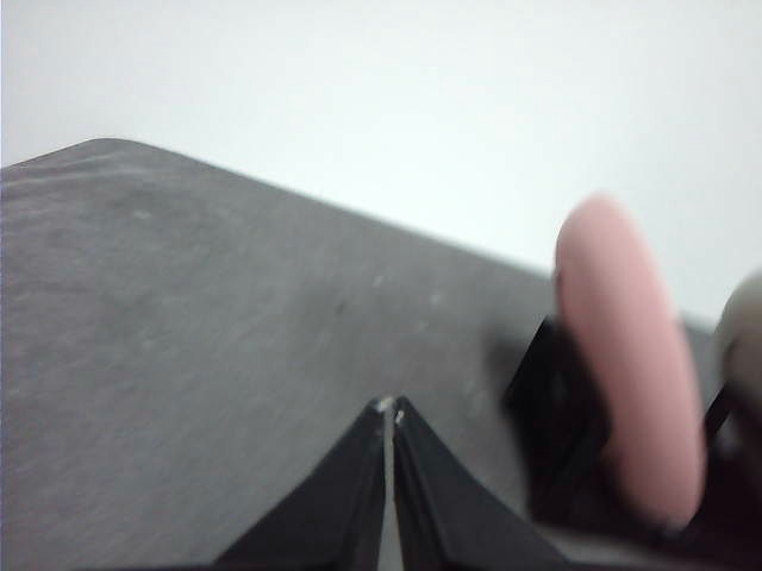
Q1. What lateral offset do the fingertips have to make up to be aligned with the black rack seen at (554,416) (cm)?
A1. right by 10.6 cm

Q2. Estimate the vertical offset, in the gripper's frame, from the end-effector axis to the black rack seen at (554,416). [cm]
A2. down by 13.3 cm

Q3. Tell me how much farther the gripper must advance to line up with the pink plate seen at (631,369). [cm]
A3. 13.6 cm

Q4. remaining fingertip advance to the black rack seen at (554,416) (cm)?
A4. 19.6 cm

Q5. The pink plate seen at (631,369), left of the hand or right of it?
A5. right

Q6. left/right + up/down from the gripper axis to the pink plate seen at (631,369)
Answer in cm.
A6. right by 12.0 cm; down by 6.4 cm

